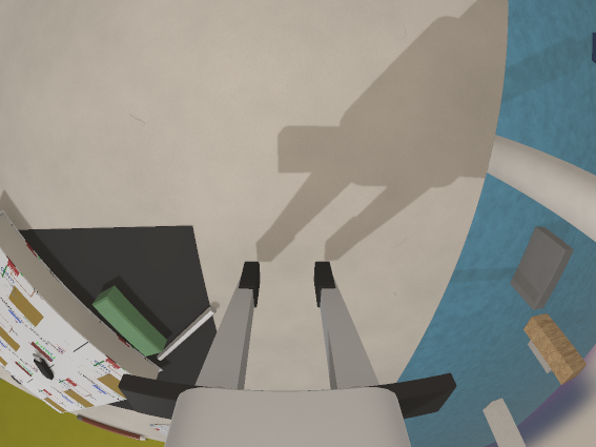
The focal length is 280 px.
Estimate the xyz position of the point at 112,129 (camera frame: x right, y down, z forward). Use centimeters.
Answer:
(-8.5, -4.3, 10.6)

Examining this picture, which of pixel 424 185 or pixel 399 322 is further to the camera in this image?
pixel 399 322

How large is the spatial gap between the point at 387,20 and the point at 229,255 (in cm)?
13.1

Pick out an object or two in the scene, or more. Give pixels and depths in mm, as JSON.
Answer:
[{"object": "pen", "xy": [110, 428], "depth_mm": 254}, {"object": "book", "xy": [43, 325], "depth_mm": 135}, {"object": "plug", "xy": [43, 367], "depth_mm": 152}, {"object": "block", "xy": [129, 322], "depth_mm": 143}]

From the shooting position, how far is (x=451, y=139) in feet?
0.383

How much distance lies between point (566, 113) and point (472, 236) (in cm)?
78.7

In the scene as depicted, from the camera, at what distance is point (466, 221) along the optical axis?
137 mm

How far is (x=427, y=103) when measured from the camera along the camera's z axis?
109 millimetres

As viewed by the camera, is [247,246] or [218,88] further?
[247,246]

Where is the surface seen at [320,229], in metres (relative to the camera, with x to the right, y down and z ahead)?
(0.010, 0.003, 0.135)

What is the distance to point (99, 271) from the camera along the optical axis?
0.140 meters

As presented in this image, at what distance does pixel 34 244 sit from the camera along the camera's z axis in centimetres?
13.0

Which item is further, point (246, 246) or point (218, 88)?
point (246, 246)

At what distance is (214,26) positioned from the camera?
0.299 ft

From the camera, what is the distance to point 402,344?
17.9 cm

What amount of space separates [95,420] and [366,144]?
461 mm

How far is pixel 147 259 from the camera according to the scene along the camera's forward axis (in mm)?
137

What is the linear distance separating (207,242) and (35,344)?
19.5cm
